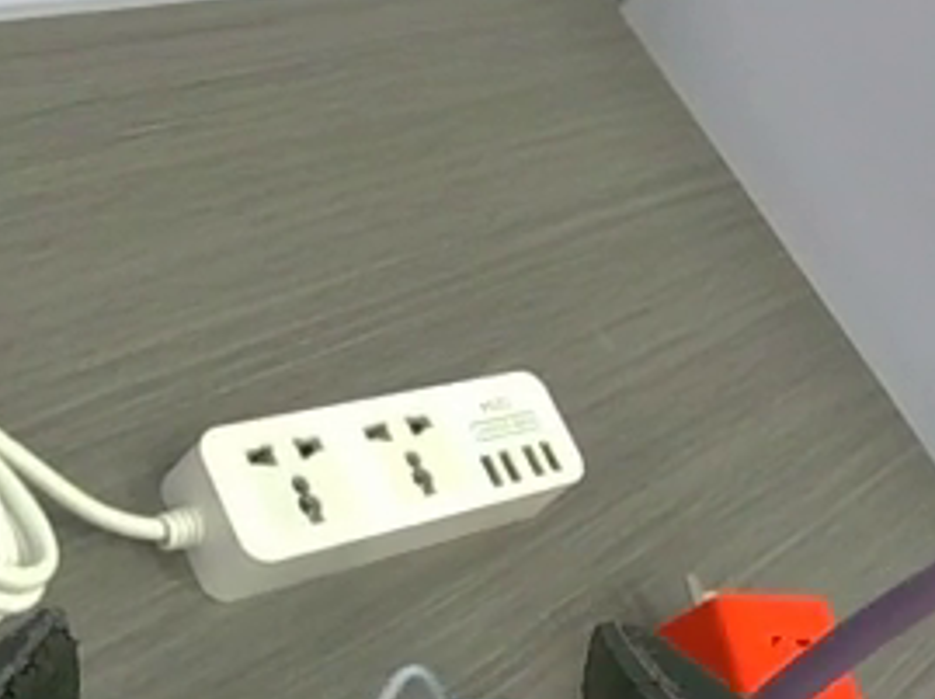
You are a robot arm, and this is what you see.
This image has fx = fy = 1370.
Is the 7 cm opening of the gripper wide enough for the white adapter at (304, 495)? Return a boolean. True
Should the white adapter be moved right or left so that it lands in the horizontal middle of the photo? Right.
